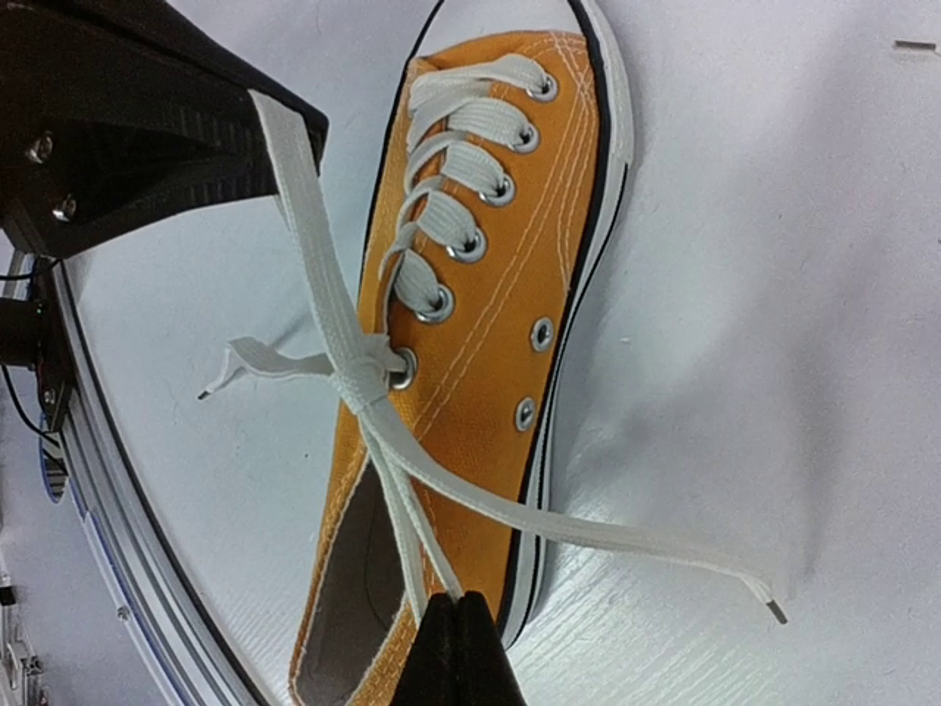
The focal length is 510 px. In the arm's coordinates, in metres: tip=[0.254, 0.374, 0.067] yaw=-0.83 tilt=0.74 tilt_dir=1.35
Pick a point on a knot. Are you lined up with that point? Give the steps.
Knot: pixel (358, 378)
Spot straight below the gripper: (567, 535)
Gap right in the image ≈ -0.019 m
Gap up in the image ≈ 0.047 m
Image right, in the arm's axes = (cos(yaw), sin(yaw)) = (cos(-0.83), sin(-0.83)) = (0.675, -0.738)
Image up, in the arm's axes = (-sin(yaw), cos(yaw)) = (0.738, 0.675)
Move = gap right · image right + gap up · image up = -0.019 · (0.675, -0.738) + 0.047 · (0.738, 0.675) = (0.022, 0.046) m
Goal = tip + move = (0.254, 0.374) + (0.022, 0.046) = (0.276, 0.420) m
Distance to move = √(0.022² + 0.046²) = 0.051 m
Lined up (within 0.02 m)? 0.051 ≥ 0.02, so no
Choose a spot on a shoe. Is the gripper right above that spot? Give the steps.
Shoe: pixel (510, 133)
Spot straight below the gripper: (567, 535)
Gap right in the image ≈ 0.004 m
Gap up in the image ≈ 0.110 m
Image right, in the arm's axes = (cos(yaw), sin(yaw)) = (cos(-0.83), sin(-0.83)) = (0.675, -0.738)
Image up, in the arm's axes = (-sin(yaw), cos(yaw)) = (0.738, 0.675)
Move = gap right · image right + gap up · image up = 0.004 · (0.675, -0.738) + 0.110 · (0.738, 0.675) = (0.084, 0.071) m
Goal = tip + move = (0.254, 0.374) + (0.084, 0.071) = (0.338, 0.445) m
Distance to move = √(0.084² + 0.071²) = 0.110 m
Lined up (within 0.02 m)? 0.110 ≥ 0.02, so no
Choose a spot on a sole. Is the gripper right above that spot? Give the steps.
Sole: pixel (615, 150)
Spot straight below the gripper: (567, 535)
Gap right in the image ≈ 0.027 m
Gap up in the image ≈ 0.114 m
Image right, in the arm's axes = (cos(yaw), sin(yaw)) = (cos(-0.83), sin(-0.83)) = (0.675, -0.738)
Image up, in the arm's axes = (-sin(yaw), cos(yaw)) = (0.738, 0.675)
Move = gap right · image right + gap up · image up = 0.027 · (0.675, -0.738) + 0.114 · (0.738, 0.675) = (0.102, 0.057) m
Goal = tip + move = (0.254, 0.374) + (0.102, 0.057) = (0.356, 0.431) m
Distance to move = √(0.102² + 0.057²) = 0.117 m
Lined up (within 0.02 m)? 0.117 ≥ 0.02, so no
